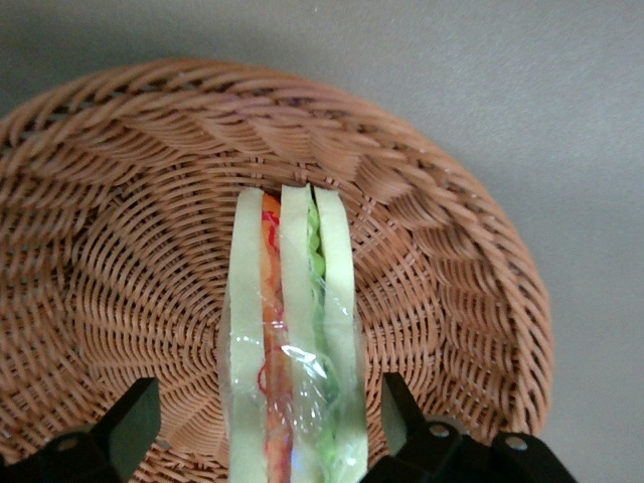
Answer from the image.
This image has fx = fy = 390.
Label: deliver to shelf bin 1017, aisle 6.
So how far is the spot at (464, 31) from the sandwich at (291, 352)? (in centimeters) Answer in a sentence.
The sandwich at (291, 352) lies at a distance from the spot at (464, 31) of about 15.1 cm.
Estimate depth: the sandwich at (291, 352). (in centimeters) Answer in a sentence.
From the viewpoint of this photo, the sandwich at (291, 352) is 13.7 cm away.
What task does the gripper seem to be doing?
Picking or placing a wrapped sandwich
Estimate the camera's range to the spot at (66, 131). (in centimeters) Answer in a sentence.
The image puts the spot at (66, 131) at a depth of 14.0 cm.
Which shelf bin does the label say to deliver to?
Bin 1017
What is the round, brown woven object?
A wicker basket
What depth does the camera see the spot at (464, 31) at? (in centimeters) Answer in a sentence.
The distance from the camera to the spot at (464, 31) comes out to 16.7 cm.
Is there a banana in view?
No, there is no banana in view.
